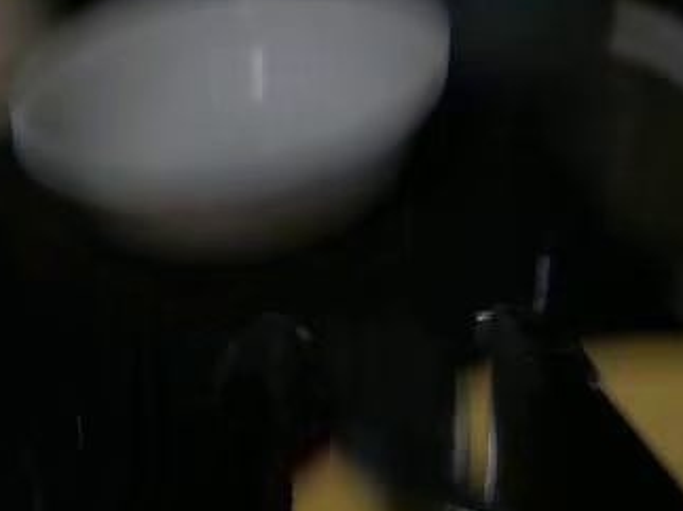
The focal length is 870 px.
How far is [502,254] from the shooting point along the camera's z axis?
284 millimetres

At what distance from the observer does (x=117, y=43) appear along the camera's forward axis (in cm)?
33.4

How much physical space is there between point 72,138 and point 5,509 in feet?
0.44

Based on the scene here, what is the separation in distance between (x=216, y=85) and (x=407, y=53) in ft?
0.27

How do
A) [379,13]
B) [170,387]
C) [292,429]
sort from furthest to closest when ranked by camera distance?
1. [379,13]
2. [170,387]
3. [292,429]

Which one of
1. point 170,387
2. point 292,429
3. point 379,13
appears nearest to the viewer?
point 292,429

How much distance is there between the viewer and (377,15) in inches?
12.94

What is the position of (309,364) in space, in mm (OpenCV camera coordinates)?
(-4, 13, 104)

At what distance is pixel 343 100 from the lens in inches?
13.07

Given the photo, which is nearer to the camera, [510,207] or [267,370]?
[267,370]

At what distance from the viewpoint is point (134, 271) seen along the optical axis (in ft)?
0.96

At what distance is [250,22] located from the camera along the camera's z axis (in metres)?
0.35

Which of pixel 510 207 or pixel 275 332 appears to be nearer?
pixel 275 332

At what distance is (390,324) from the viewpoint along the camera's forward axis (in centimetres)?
26.0

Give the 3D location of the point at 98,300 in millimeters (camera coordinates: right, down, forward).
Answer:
(-80, 15, 281)

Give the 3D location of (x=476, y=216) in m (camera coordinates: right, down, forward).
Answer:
(0.048, -0.014, 0.300)

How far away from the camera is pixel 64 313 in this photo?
27.8 cm

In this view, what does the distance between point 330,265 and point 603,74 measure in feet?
0.58

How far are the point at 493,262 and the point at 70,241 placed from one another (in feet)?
0.50

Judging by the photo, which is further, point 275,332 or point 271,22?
point 271,22

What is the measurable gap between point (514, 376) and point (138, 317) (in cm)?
19.7

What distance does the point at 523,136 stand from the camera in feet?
1.12

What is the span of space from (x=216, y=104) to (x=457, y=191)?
0.11 m
